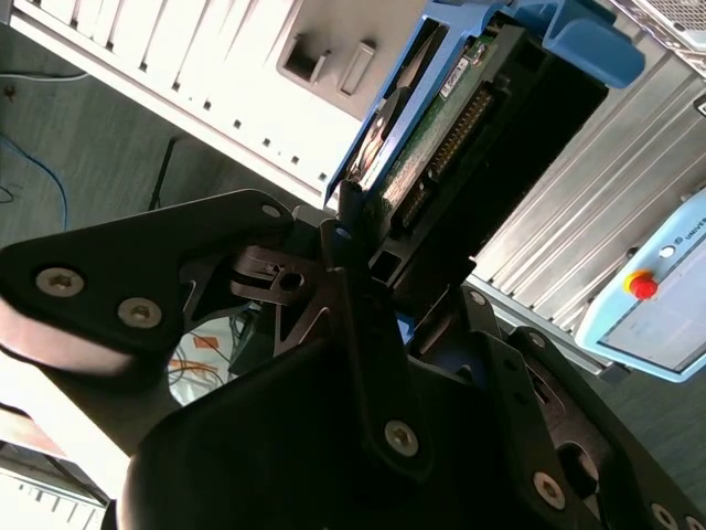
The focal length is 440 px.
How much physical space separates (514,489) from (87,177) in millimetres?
1701

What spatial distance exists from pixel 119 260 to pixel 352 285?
47 mm

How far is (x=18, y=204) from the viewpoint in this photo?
1530 millimetres

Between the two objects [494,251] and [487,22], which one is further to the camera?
[494,251]

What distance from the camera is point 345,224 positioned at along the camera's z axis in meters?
0.130

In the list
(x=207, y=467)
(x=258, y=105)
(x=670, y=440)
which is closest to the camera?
(x=207, y=467)

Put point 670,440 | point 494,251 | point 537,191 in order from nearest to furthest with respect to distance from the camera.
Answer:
point 537,191
point 494,251
point 670,440

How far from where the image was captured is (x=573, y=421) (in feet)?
0.340

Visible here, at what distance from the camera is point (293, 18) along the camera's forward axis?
46.1cm

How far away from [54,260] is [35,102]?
1.649 metres

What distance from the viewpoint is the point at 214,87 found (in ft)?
1.648

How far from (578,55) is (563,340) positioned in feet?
2.151

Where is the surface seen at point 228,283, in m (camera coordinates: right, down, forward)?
(-0.031, 0.005, 0.108)

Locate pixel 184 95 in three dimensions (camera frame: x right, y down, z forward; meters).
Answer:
(-0.196, -0.196, 0.507)

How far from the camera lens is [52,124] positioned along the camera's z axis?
137.5 centimetres

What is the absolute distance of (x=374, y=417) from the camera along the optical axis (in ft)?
0.227

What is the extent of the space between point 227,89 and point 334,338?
48.7 cm

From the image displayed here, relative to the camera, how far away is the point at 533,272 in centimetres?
60.7

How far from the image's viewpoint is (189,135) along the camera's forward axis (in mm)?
1369

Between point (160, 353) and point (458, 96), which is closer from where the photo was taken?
point (160, 353)

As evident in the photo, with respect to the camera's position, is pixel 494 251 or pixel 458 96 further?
pixel 494 251

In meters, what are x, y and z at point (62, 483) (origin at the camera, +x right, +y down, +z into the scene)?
(-0.649, 0.493, 0.967)

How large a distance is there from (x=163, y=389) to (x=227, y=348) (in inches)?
65.22
